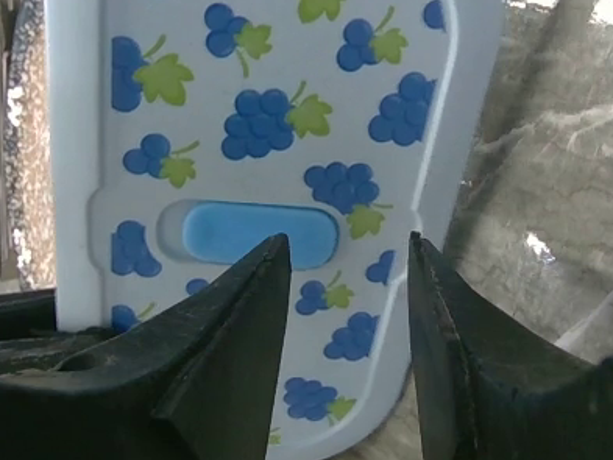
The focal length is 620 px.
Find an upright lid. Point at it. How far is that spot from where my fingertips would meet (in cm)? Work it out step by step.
Where the fingertips would meet: at (345, 250), depth ≈ 14.9 cm
Upright lid: at (278, 86), depth ≈ 14.1 cm
Ahead = object depth - fingertip depth = 14.1 - 14.9 = -0.8 cm
Right of the fingertips ≈ -1.5 cm
Down from the fingertips ≈ -3.9 cm
Distance = √(ahead² + right² + down²) = √((-0.8)² + (-1.5)² + (-3.9)²) = 4.3 cm
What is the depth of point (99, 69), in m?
0.133
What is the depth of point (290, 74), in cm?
14.0
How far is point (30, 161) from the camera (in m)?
0.468
